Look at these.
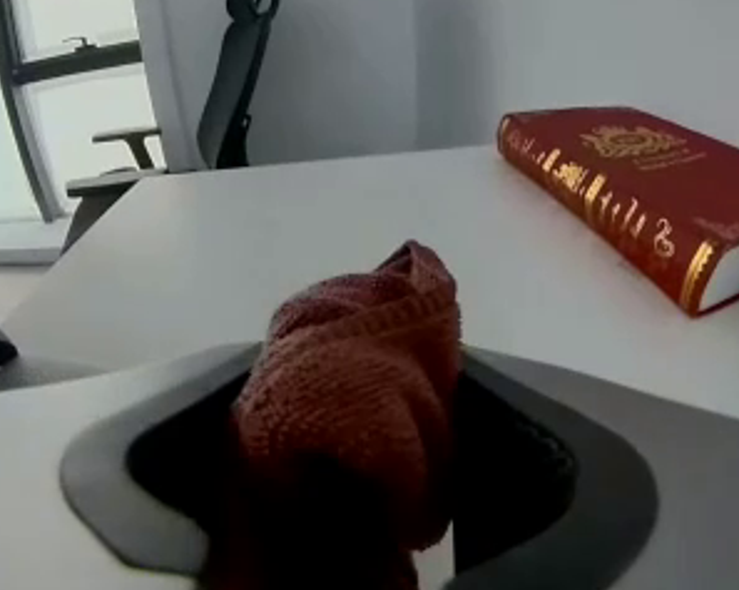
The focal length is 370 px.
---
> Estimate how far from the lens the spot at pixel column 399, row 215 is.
Roughly 12.6 inches
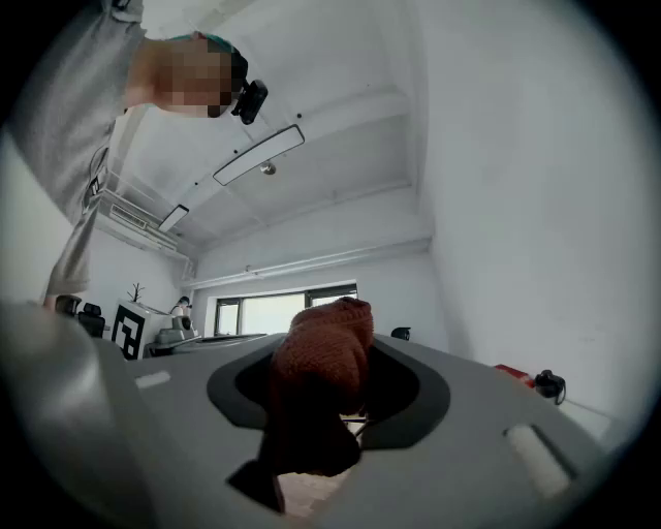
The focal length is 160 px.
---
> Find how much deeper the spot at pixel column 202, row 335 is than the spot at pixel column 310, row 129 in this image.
Roughly 52.2 inches
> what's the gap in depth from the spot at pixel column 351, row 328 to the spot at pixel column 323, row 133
Roughly 62.3 inches
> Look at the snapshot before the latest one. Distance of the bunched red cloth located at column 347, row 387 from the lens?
Roughly 3.0 inches
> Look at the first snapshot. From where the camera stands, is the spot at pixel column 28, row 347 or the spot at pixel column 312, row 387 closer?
The spot at pixel column 312, row 387
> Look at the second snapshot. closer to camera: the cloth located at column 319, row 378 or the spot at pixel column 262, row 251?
The cloth located at column 319, row 378
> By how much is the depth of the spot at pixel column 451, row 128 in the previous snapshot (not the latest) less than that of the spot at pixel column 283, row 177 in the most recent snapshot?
48.2 inches
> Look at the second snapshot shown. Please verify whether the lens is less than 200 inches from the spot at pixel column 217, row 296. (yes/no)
Yes
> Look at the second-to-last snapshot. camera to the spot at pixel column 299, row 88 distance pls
Roughly 48.6 inches
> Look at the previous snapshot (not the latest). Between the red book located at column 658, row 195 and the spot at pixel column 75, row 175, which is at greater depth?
The spot at pixel column 75, row 175
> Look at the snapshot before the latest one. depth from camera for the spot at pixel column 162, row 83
Roughly 45.3 inches
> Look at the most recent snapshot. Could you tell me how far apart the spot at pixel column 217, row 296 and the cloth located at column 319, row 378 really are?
Roughly 166.3 inches
